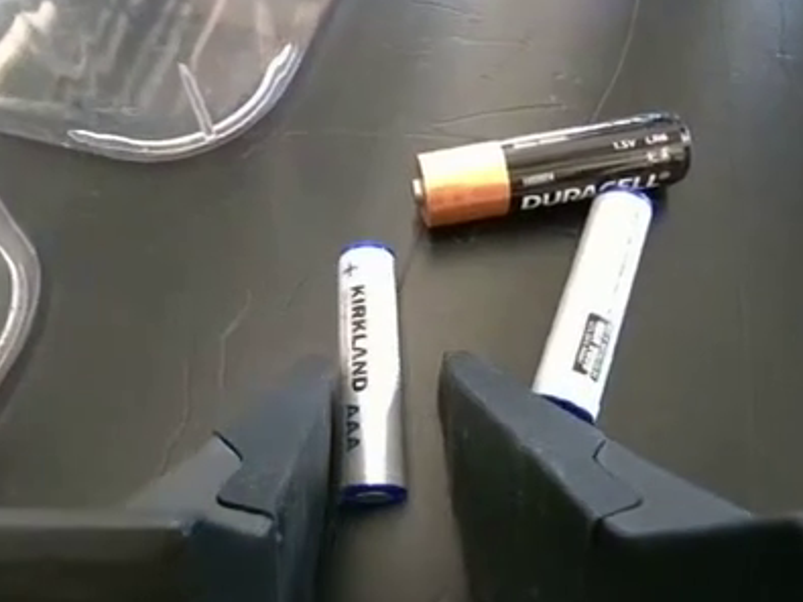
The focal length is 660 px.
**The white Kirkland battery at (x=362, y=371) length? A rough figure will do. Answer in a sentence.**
In the real world, the longest dimension of the white Kirkland battery at (x=362, y=371) is about 39 millimetres.

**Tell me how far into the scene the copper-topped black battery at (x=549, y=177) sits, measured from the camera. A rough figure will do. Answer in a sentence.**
By my estimate, the copper-topped black battery at (x=549, y=177) is 103 millimetres from the camera.

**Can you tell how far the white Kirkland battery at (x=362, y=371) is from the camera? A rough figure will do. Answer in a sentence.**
The distance from the camera to the white Kirkland battery at (x=362, y=371) is 95 millimetres.

